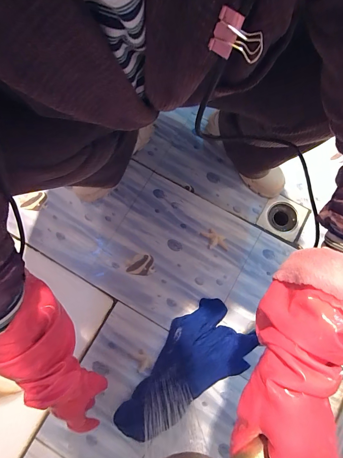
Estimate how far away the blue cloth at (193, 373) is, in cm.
54.7
